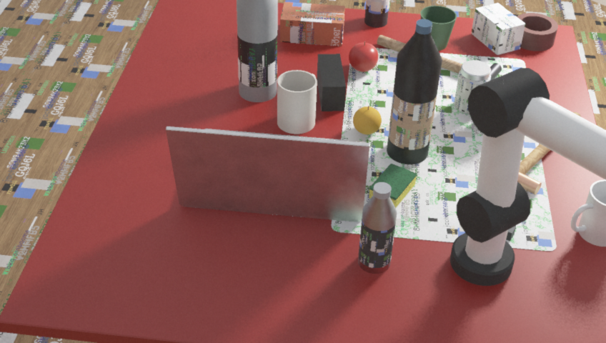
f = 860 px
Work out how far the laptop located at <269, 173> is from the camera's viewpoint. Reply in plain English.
About 1.56 m from the camera.
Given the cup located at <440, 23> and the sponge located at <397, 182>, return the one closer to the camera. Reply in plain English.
It looks like the sponge is nearer.
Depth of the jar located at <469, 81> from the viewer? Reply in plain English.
I'd estimate 1.88 m.
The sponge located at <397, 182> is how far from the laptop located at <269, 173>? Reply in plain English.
I'd say 0.28 m.
